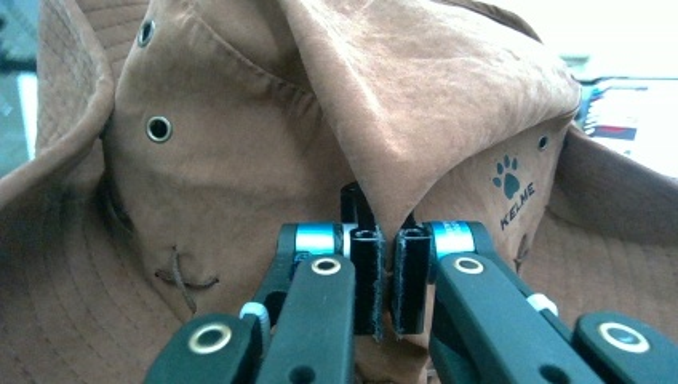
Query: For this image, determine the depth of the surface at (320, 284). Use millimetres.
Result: 70
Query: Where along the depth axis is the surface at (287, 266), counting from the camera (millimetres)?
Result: 81
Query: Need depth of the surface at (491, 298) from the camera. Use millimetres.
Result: 65
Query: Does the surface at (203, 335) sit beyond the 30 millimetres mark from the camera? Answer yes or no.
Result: Yes
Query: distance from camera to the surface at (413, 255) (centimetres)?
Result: 8.7
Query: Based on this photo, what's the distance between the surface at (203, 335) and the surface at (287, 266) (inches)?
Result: 1.1
